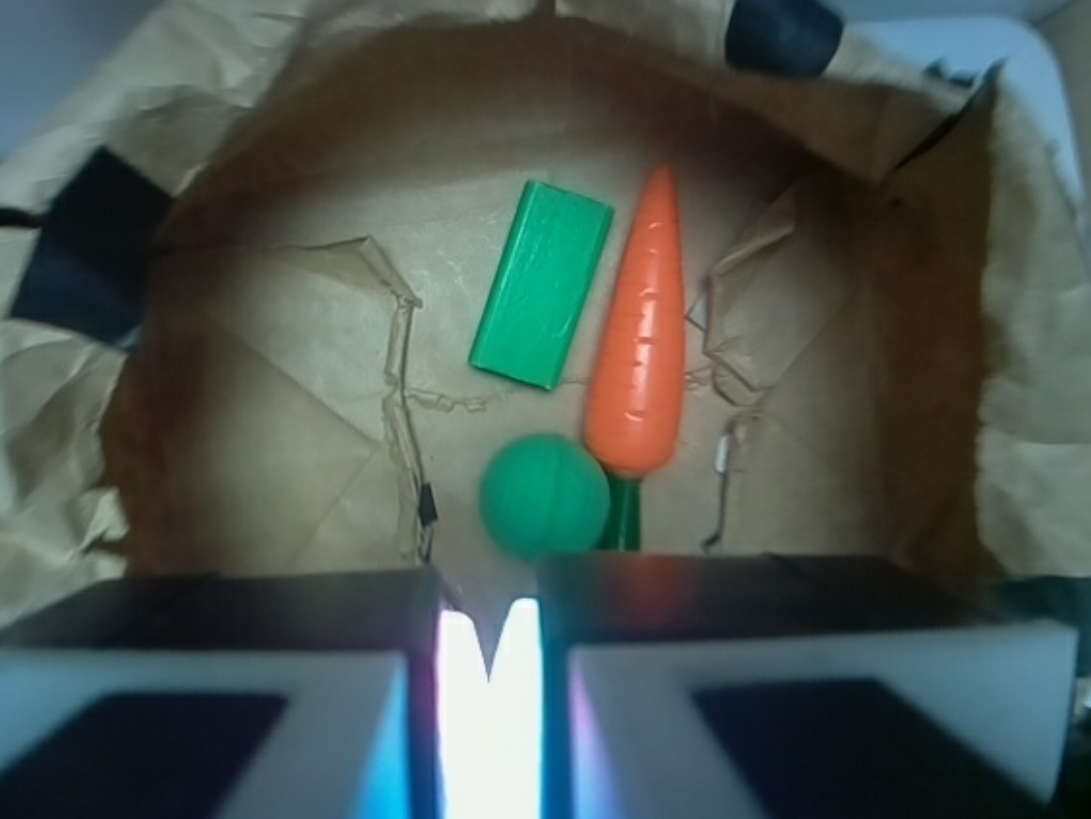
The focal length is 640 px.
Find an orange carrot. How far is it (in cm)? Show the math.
Position in the image: (633, 419)
Edges: (626, 477), (659, 169)
Apparent span = sqrt((659 - 626)^2 + (477 - 169)^2) = 310 px
True span ≈ 9.8 cm
Distance = focal length * true span / apparent span = 640 * 9.8 / 310 = 20.2 cm
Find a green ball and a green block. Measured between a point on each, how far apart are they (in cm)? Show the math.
Green ball: pixel (542, 486), depth ≈ 18.9 cm
Green block: pixel (560, 229), depth ≈ 19.7 cm
Difference in the image plane ≈ 7.9 cm
Depth difference = 19.7 - 18.9 = 0.8 cm
Distance = sqrt(difference in the image plane^2 + depth difference^2) = sqrt(7.9^2 + 0.8^2) = 7.9 cm
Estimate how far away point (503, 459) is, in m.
0.198
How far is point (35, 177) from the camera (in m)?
0.115
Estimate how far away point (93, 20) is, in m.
0.214
